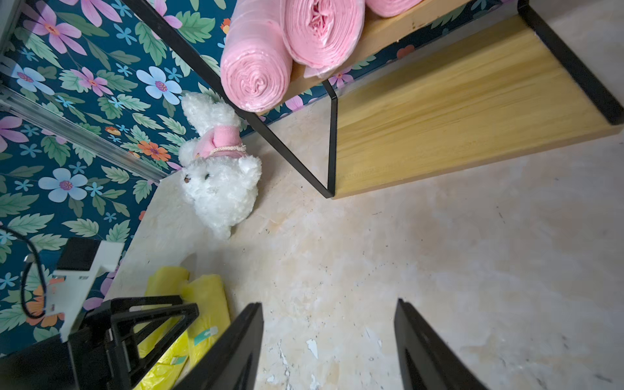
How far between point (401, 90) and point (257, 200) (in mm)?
300

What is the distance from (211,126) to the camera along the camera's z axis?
17.96 inches

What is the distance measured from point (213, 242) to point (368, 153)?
0.336m

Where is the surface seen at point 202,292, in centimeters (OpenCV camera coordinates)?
(-17.0, 13.6, 30.8)

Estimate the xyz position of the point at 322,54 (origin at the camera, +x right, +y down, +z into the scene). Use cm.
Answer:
(0.0, -7.9, 13.7)

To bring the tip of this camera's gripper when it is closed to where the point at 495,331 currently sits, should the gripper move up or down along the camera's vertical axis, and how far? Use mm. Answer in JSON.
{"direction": "down", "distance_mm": 56}

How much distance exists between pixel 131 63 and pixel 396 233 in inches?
24.06

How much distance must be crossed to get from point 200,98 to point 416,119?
1.434 feet

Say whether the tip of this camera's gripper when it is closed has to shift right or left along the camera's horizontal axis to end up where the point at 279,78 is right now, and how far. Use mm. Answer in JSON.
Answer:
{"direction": "left", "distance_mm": 33}

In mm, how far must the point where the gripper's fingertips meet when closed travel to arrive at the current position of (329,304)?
176

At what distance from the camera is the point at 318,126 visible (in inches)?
16.49

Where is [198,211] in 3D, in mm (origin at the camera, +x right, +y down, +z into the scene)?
(-201, 32, 354)

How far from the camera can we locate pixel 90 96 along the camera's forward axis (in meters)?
0.530

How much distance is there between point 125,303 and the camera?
0.815 feet

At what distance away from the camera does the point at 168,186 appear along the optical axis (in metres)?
0.677

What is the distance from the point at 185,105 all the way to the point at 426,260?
524 mm

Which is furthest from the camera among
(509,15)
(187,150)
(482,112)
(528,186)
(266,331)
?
(187,150)

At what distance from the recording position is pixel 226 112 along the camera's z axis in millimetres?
395

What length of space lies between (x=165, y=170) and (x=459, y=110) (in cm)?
88.2

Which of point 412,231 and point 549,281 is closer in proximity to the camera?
point 549,281

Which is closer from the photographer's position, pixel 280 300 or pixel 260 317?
pixel 260 317

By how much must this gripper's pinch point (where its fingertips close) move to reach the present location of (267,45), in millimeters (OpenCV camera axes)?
(-38, -133, 38)

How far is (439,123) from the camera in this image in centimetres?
27.4

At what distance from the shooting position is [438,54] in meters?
0.330

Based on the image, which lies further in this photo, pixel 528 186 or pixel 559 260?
pixel 528 186

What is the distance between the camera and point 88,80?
0.496 metres

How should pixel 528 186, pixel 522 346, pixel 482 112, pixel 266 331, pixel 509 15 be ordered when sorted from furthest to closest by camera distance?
pixel 509 15 > pixel 266 331 > pixel 482 112 > pixel 528 186 > pixel 522 346
